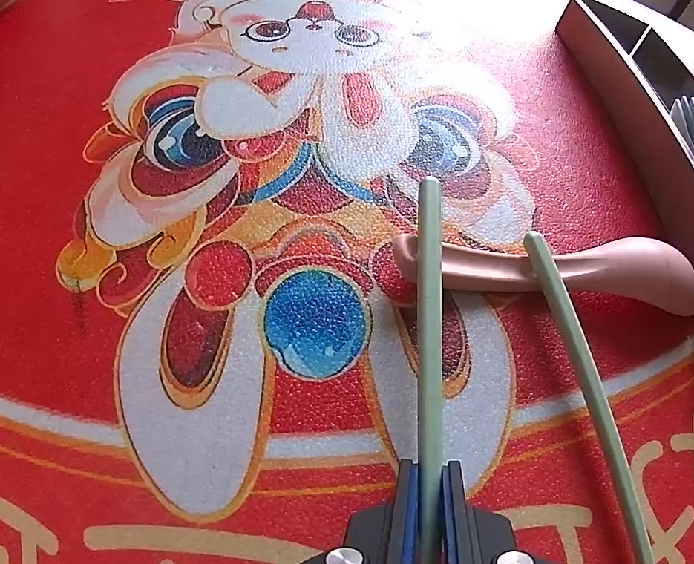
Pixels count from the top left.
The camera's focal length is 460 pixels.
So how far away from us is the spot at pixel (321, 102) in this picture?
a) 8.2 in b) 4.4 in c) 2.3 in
a
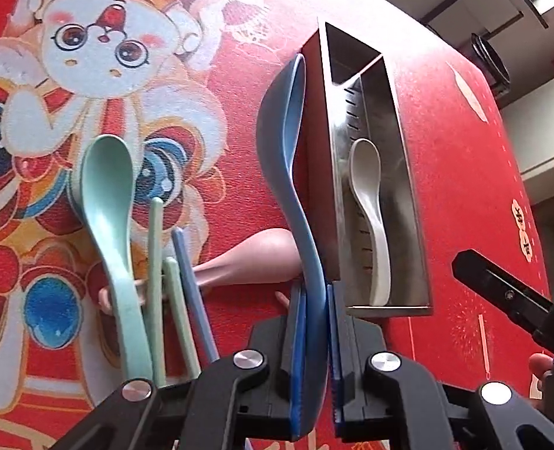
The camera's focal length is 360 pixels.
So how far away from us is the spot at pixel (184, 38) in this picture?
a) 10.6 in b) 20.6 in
a
